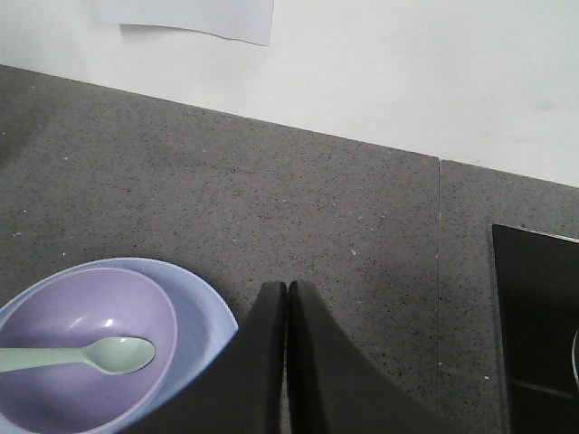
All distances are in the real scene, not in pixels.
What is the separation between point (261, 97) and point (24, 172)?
29.8cm

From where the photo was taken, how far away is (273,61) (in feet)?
1.83

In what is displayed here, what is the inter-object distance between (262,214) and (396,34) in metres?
0.25

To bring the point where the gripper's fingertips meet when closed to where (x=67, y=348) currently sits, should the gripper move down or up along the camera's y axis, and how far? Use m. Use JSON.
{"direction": "down", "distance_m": 0.081}

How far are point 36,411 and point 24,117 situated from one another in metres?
0.41

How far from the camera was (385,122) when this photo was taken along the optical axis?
578 mm

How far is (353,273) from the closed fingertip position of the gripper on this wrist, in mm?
350

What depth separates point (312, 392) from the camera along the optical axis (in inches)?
2.77

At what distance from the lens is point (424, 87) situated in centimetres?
53.2

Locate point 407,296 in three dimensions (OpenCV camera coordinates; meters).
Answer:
(0.114, 0.091, 0.449)

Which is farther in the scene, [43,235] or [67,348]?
[43,235]

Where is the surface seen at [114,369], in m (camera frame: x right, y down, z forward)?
(-0.140, 0.131, 0.361)

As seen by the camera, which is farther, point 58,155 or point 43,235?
point 58,155

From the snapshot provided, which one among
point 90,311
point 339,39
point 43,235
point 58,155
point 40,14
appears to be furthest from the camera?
point 40,14

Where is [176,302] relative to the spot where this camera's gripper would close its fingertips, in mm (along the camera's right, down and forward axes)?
(-102, 57, 281)

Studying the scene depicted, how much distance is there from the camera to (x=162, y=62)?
603mm

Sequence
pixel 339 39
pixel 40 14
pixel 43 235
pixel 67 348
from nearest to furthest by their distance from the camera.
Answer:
pixel 67 348, pixel 43 235, pixel 339 39, pixel 40 14

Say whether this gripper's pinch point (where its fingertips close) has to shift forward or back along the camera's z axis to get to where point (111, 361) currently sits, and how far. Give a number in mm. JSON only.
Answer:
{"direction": "forward", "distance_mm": 244}

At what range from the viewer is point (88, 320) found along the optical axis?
0.39m

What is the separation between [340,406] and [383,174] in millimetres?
515

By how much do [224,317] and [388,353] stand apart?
5.85 inches

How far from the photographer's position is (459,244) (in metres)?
0.50

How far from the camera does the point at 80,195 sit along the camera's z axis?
0.51 m

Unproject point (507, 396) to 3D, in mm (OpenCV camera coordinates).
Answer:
(181, 162, 386)

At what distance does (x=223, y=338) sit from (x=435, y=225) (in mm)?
272

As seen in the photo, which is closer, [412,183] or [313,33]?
[313,33]

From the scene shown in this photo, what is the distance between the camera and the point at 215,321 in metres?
0.39
